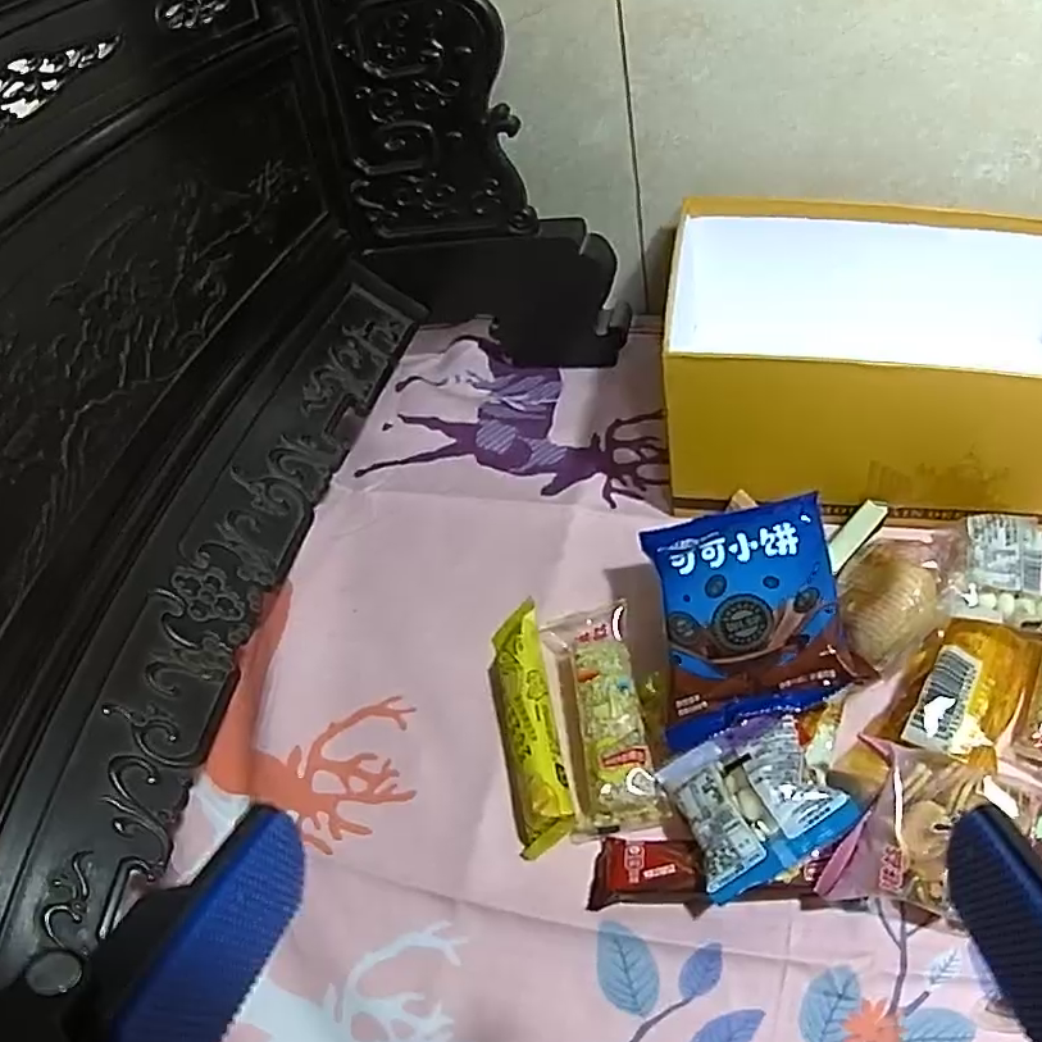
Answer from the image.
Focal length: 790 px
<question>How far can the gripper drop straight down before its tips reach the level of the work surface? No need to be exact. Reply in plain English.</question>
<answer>The tips are 0.22 m up.</answer>
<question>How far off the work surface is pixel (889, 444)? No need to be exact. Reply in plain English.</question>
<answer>Its height is 0.07 m.</answer>
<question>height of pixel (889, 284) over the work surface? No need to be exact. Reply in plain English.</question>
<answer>It's 0.05 m up.</answer>
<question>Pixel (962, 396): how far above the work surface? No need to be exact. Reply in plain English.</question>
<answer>It's 0.10 m up.</answer>
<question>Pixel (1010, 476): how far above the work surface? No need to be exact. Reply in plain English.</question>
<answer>Its height is 0.05 m.</answer>
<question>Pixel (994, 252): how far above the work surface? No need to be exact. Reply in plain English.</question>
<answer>It's 0.09 m up.</answer>
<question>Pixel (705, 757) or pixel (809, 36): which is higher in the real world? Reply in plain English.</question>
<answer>It's pixel (809, 36).</answer>
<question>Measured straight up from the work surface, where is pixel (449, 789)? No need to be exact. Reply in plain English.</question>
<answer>It's 0.00 m up.</answer>
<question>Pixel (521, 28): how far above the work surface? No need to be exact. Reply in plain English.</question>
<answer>Its height is 0.25 m.</answer>
